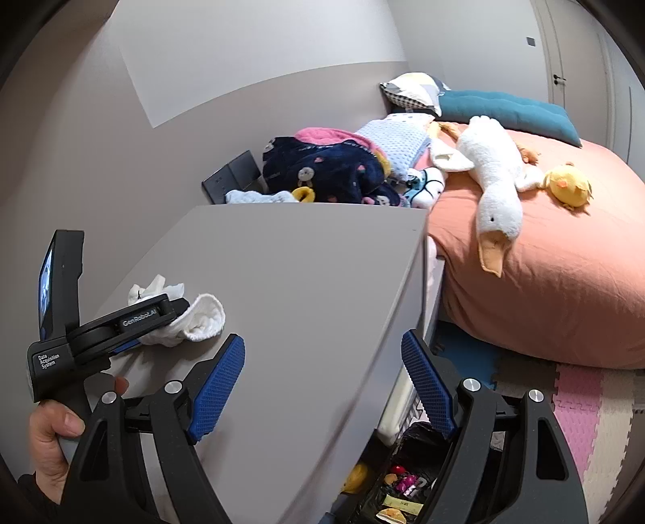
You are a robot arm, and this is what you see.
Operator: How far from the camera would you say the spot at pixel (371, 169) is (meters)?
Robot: 0.472
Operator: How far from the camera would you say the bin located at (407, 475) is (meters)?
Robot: 0.533
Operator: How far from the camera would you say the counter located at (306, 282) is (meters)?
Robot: 0.230
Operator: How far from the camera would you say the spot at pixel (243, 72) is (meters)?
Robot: 0.492
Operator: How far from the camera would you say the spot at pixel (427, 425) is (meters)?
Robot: 0.500
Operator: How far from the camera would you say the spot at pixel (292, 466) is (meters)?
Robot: 0.119
